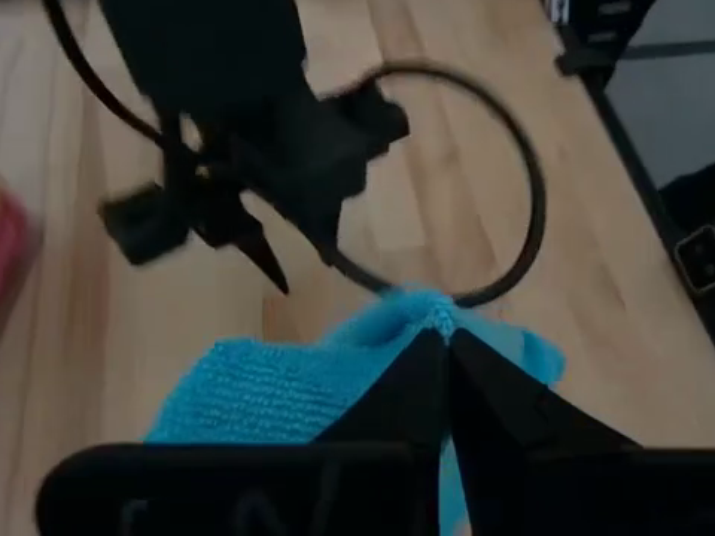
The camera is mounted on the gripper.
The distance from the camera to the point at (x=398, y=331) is 12.4 cm.
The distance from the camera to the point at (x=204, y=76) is 16.6 cm.
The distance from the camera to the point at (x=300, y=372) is 12.3 cm.
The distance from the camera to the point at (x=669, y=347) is 34.4 cm.
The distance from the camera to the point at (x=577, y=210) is 40.0 cm.
